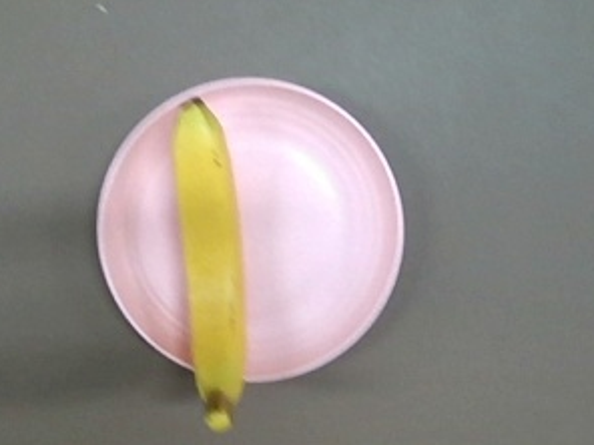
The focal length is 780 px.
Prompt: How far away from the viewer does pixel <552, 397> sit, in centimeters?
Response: Approximately 54.8 cm.

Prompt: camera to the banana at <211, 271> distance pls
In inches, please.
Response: 18.6 in or so.

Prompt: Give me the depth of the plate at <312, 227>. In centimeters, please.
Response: Its depth is about 51.4 cm.

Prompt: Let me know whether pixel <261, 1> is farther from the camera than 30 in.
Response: nope

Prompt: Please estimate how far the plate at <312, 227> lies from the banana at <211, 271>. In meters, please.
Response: Roughly 0.079 m in a straight line.

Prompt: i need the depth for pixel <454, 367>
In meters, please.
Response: Somewhere near 0.542 m.

